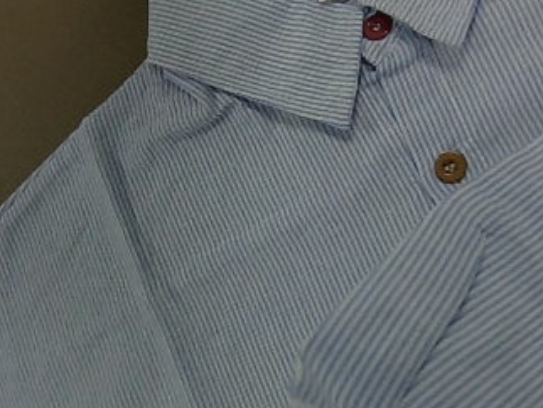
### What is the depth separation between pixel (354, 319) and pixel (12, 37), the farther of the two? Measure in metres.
0.163m

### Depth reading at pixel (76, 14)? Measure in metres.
0.407m

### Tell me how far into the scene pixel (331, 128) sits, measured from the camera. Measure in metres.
0.341m

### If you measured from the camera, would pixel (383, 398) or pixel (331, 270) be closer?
pixel (383, 398)

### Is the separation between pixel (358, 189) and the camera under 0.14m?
no

